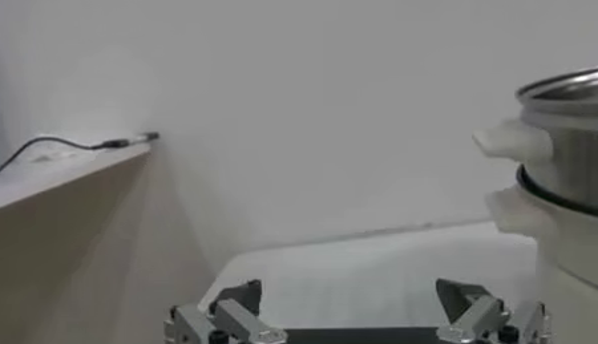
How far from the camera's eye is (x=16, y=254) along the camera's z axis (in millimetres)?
898

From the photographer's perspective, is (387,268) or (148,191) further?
(148,191)

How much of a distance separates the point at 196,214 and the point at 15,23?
17.25 inches

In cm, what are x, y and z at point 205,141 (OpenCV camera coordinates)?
(-15.6, -5.1, 74.8)

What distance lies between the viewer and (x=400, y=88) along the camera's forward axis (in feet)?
2.15

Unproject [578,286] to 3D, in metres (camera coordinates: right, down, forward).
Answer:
(0.200, 0.082, 0.297)

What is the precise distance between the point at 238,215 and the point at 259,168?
0.323 ft

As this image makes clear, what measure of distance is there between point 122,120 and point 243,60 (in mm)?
244

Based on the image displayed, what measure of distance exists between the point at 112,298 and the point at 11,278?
0.734 feet

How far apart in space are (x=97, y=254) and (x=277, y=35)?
0.54 meters

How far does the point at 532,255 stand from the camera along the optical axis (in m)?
0.55

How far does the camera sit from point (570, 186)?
0.923 feet

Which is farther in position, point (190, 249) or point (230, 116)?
point (190, 249)

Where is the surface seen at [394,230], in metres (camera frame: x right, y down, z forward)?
(0.159, 0.098, 0.722)

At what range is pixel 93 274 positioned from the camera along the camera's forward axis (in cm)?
87.2

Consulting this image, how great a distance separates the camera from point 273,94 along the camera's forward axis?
70.1 cm

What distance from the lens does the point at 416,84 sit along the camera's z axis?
64.8 centimetres

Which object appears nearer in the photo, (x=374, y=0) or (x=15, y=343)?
(x=374, y=0)

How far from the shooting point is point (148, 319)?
877mm

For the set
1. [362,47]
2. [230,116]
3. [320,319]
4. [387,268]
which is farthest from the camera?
[230,116]

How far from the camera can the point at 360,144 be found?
2.274ft

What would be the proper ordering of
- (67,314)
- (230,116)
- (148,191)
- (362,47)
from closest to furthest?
(362,47) < (230,116) < (148,191) < (67,314)

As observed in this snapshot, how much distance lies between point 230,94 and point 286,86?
3.69 inches
